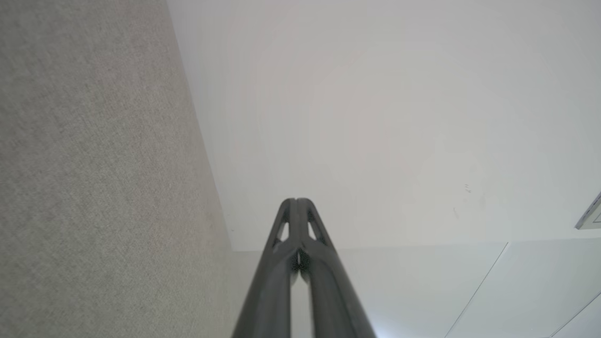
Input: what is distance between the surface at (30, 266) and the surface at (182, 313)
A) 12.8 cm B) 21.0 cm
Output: B)
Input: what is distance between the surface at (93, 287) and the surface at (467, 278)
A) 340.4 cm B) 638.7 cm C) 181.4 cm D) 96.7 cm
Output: D)
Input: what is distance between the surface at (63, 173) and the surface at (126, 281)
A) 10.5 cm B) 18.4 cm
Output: A)
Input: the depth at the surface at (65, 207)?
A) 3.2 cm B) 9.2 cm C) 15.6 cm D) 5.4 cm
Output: C)
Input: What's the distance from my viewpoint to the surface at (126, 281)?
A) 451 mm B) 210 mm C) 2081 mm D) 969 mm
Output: B)
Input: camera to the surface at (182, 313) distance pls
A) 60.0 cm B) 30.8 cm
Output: B)
